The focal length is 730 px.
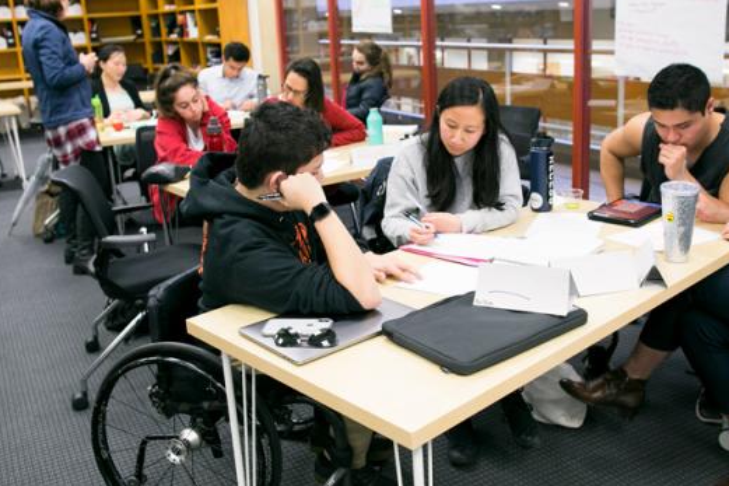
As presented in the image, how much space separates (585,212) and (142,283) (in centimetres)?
161

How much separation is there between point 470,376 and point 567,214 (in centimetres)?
119

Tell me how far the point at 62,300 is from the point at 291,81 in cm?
170

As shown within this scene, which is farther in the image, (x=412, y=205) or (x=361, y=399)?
(x=412, y=205)

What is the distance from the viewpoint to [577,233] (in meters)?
2.12

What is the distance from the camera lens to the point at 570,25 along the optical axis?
413cm

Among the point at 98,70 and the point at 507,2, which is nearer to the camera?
the point at 507,2

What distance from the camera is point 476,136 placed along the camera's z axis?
224 centimetres

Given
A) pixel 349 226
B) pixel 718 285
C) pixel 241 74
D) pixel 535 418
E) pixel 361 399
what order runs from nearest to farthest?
pixel 361 399, pixel 718 285, pixel 535 418, pixel 349 226, pixel 241 74

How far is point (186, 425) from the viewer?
218 cm

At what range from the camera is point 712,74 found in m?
3.38

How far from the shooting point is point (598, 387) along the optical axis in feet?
8.18

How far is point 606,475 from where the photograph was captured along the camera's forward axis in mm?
2195

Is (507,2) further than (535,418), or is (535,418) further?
(507,2)

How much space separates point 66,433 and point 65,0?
2.83 meters

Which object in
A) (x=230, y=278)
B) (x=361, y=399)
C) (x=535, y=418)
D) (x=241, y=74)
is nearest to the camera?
(x=361, y=399)

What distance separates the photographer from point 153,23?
10.5 m

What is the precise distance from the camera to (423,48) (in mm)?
5342

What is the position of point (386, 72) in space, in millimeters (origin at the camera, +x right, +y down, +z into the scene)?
(157, -1177, 4965)

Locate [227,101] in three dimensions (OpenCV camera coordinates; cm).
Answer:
(-104, -108, 555)

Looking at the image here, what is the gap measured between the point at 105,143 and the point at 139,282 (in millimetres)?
2026

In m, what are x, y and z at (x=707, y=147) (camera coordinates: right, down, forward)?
(1.12, -0.31, 2.31)

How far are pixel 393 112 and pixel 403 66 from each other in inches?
14.8
